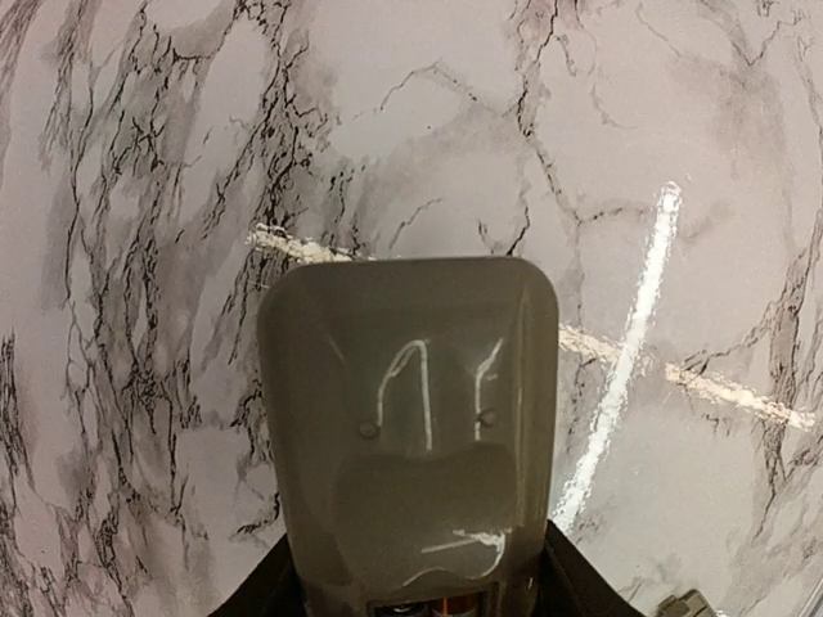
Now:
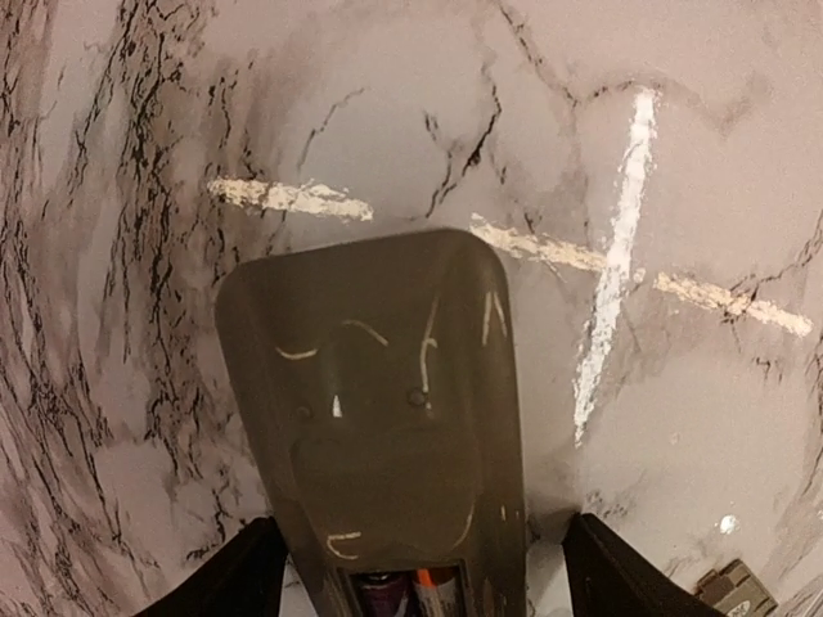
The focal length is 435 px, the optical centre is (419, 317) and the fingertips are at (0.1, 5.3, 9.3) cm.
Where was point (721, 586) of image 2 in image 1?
[680, 612]
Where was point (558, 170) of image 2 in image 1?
[564, 268]
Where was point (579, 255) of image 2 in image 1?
[572, 328]
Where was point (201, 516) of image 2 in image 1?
[262, 494]
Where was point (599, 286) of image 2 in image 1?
[584, 350]
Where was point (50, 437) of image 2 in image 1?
[138, 416]
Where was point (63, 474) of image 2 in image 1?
[140, 449]
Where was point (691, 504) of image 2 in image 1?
[652, 529]
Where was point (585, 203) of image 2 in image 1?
[580, 292]
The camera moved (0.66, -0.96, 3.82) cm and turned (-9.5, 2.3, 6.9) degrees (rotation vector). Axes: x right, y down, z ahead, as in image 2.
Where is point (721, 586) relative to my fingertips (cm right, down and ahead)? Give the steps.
Same point in image 1: (680, 612)
Lens distortion: large, but it has little effect on this depth
With the camera's turn undone = (680, 612) rotated by (9.5, -2.3, -6.9) degrees = (662, 484)
Shift in y = 484 - 586 = -102 px
Pixels from centre = 484 - 317 = 167 px
Depth = (focal length * move down - pixels from centre * move ahead) / shift = (435 * (-0.96) - 167 * 3.82) / (-102) = (-417.6 - 637.94) / (-102) = -1055.54 / (-102) = 10.3 cm
Right of the camera ≈ 10.3 cm
Down from the camera ≈ 9.1 cm
Offset = (right, down, depth) - fingertips = (10.3, 9.1, 10.3) - (0.1, 5.3, 9.3) = (10.2, 3.8, 1.0) cm
Between the fingers? no
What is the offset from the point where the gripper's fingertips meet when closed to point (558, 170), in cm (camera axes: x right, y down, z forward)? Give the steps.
Same point in image 1: (564, 268)
Lens distortion: small
With the camera's turn undone = (564, 268) rotated by (9.5, -2.3, -6.9) degrees = (538, 177)
Shift in x = 538 - 558 = -20 px
Pixels from centre = 538 - 419 = 119 px
Depth = (focal length * move right - pixels from centre * move ahead) / shift = (435 * 0.66 - 119 * 3.82) / (-20) = (287.1 - 454.58) / (-20) = -167.48 / (-20) = 8.4 cm
Right of the camera ≈ 2.9 cm
Down from the camera ≈ -3.1 cm
Offset = (right, down, depth) - fingertips = (2.9, -3.1, 8.4) - (0.1, 5.3, 9.3) = (2.8, -8.4, -0.9) cm
Between the fingers? no
